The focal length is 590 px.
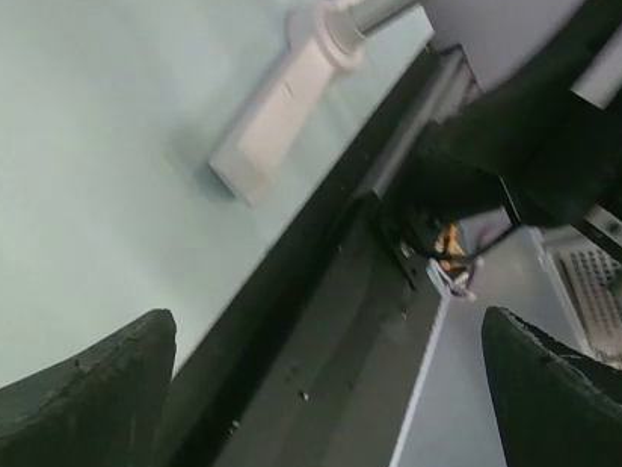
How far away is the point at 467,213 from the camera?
498 mm

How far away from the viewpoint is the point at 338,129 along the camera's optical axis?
0.454m

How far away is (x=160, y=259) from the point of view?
282mm

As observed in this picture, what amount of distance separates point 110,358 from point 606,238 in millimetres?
227

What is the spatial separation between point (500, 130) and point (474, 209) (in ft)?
0.769

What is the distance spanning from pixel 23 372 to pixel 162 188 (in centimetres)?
11.2

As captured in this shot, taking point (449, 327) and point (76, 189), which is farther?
point (449, 327)

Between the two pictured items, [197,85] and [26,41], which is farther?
[197,85]

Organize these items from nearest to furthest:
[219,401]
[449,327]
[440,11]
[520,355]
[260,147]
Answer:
[520,355], [219,401], [260,147], [449,327], [440,11]

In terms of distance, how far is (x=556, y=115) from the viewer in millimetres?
269

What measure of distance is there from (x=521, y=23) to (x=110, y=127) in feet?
1.953

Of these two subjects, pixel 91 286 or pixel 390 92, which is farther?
pixel 390 92

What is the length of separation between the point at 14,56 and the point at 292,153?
18.4 centimetres

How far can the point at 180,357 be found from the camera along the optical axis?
10.87 inches

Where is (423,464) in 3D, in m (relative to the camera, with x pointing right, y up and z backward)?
(0.081, -0.166, -0.415)

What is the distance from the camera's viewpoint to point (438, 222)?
0.510 metres

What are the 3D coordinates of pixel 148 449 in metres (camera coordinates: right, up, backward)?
(-0.035, -0.047, -0.128)

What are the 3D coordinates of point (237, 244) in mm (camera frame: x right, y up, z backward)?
(-40, -6, -328)

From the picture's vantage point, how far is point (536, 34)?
0.715m

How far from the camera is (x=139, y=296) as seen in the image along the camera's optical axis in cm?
26.7

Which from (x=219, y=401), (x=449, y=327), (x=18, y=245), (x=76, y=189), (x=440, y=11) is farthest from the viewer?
(x=440, y=11)

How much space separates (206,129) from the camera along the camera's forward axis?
0.333 meters

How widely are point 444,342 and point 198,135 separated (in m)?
0.284
